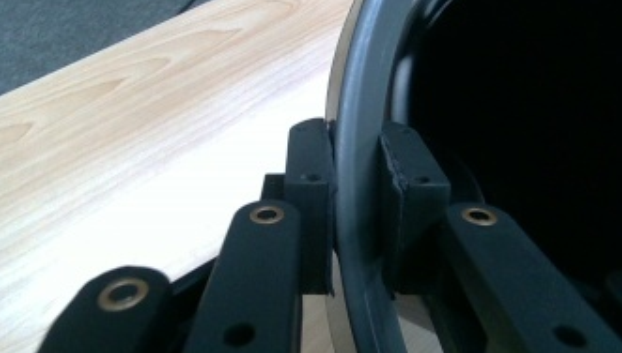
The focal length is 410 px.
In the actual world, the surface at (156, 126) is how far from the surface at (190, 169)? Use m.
roughly 0.056 m
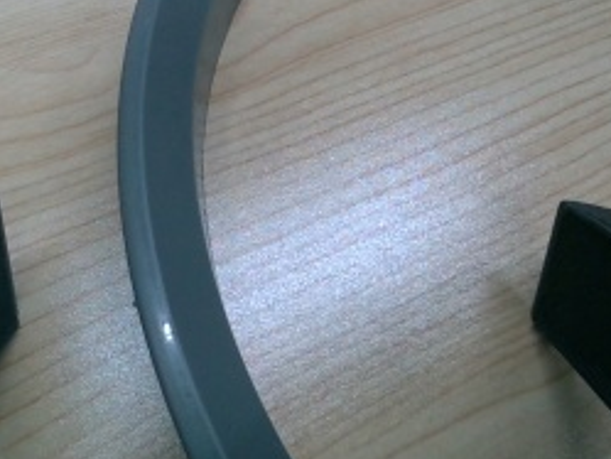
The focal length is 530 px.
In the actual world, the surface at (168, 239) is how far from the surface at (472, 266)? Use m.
roughly 0.060 m
